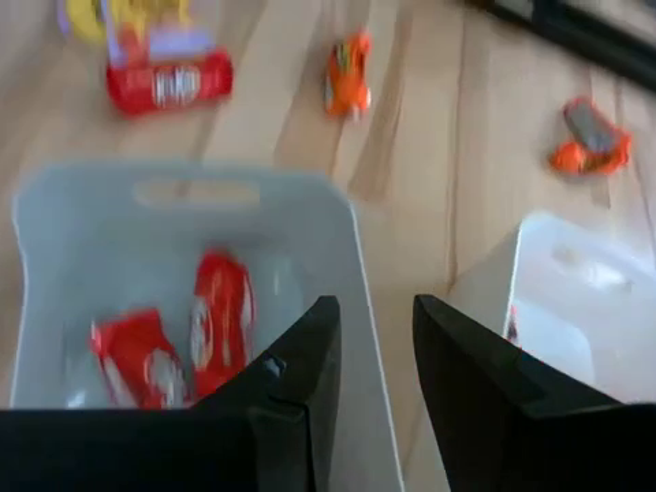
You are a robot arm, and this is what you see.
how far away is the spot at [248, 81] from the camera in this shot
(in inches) About 13.0 inches
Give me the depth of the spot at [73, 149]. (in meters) About 0.266 meters
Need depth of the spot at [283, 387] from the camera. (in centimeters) About 6.3 centimeters
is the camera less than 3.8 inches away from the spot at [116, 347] Nope
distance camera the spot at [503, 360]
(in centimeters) About 7.2 centimeters
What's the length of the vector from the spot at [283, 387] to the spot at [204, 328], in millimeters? About 175 millimeters
